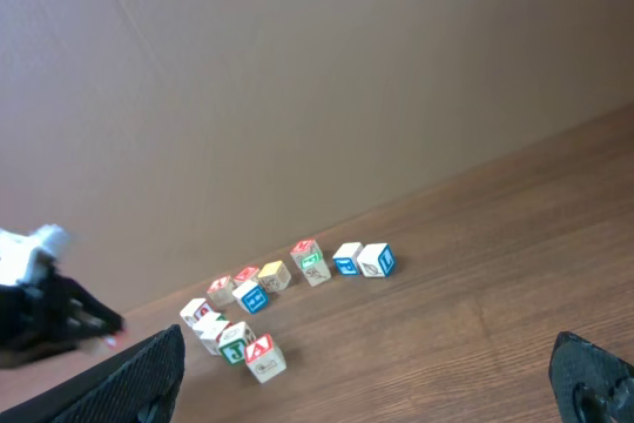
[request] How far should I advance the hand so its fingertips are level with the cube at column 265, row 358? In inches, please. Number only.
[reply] 8.1
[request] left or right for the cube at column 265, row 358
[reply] left
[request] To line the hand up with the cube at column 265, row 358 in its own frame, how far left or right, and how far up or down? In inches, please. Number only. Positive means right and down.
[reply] -4.0, 8.5
